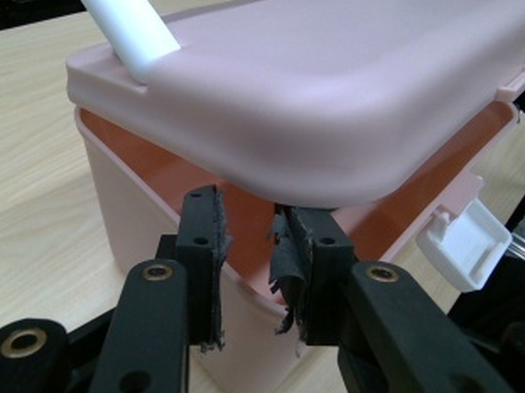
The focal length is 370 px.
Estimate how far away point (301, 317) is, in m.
0.08
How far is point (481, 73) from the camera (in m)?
0.13
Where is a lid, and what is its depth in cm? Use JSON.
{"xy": [314, 90], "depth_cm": 8.5}
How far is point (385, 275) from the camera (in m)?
0.07
